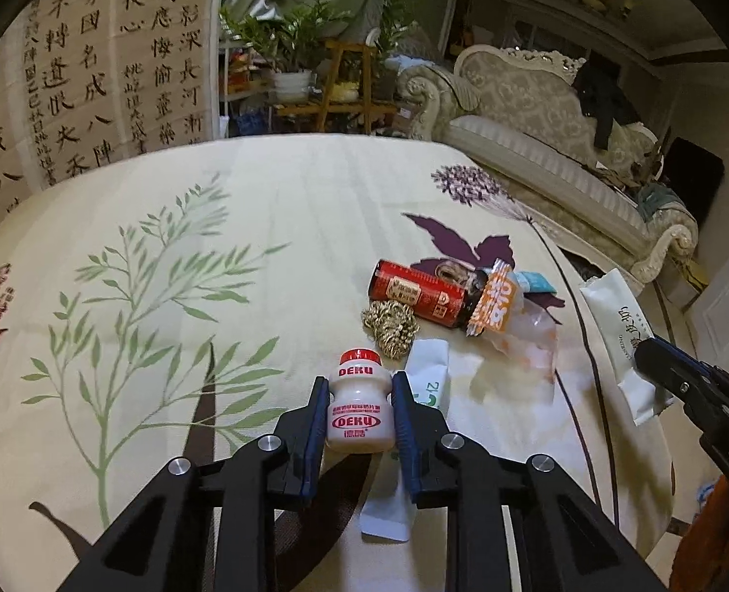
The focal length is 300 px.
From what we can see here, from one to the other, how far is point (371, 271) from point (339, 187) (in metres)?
0.115

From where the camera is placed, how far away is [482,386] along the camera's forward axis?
14.6cm

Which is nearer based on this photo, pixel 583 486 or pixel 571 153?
pixel 583 486

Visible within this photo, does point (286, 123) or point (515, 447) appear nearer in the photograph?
point (515, 447)

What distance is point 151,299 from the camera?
151mm

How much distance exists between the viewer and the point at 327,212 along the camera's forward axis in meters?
0.233

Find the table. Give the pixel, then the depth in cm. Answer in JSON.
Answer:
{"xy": [258, 202], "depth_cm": 23.2}

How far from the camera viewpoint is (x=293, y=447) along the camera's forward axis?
0.077 metres

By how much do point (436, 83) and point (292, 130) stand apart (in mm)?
780

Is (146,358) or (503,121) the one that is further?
(503,121)

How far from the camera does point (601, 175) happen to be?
1193 mm

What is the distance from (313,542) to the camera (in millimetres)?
87

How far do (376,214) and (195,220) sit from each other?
148 millimetres

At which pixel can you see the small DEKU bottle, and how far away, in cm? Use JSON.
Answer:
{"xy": [359, 405], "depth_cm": 10.0}

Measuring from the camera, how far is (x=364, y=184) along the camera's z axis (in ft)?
0.902

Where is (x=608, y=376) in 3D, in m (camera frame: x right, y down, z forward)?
(0.178, 0.055, 0.159)

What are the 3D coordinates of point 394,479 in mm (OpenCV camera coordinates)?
(13, 77, 110)

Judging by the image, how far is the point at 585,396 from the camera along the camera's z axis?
0.481 feet

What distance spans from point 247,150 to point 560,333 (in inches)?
14.41
